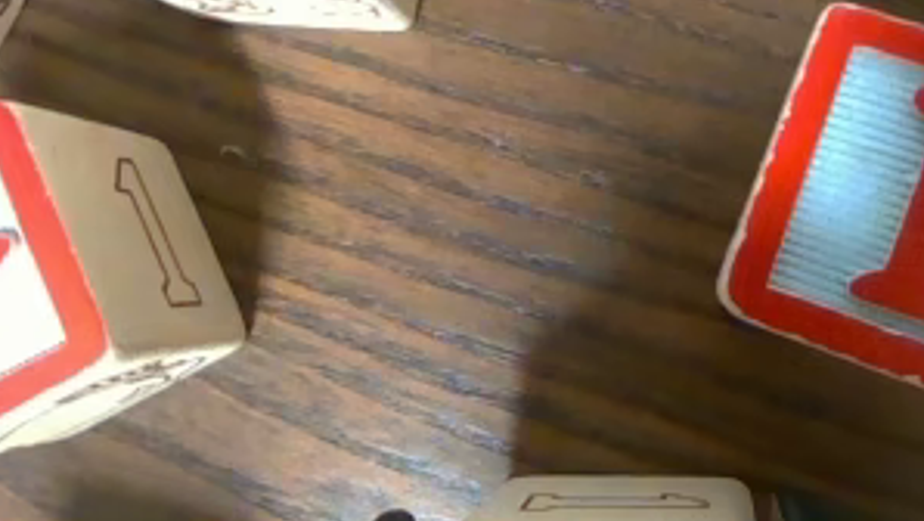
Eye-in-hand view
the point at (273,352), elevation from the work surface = 0.0 centimeters
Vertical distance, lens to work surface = 12.0 centimeters
